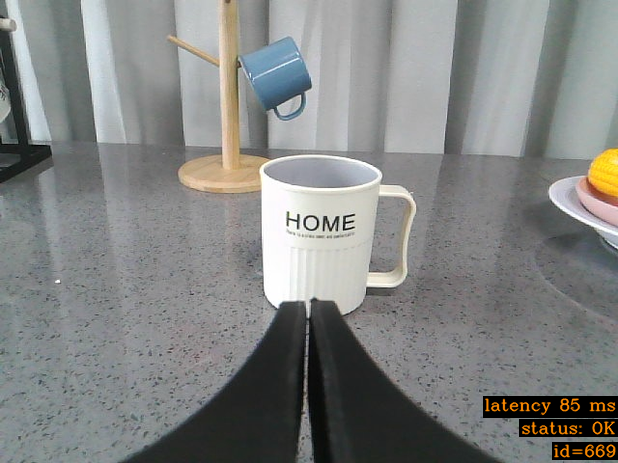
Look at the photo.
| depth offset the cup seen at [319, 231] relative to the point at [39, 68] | -0.412 m |
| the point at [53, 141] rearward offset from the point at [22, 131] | 0.140 m |
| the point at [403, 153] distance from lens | 0.749 m |
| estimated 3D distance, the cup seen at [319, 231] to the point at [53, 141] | 0.613 m |
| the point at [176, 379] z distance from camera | 0.274 m |
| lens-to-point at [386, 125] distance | 0.746 m |
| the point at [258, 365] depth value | 0.083 m |
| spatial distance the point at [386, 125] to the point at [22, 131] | 0.505 m |
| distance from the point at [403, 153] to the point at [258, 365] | 0.697 m |
